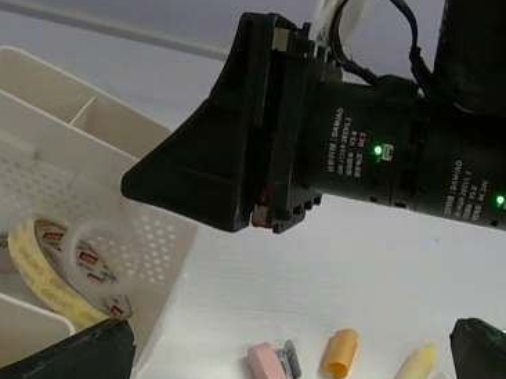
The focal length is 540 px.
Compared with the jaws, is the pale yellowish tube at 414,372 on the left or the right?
right
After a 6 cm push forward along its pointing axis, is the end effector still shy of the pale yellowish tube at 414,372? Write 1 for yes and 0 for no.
1
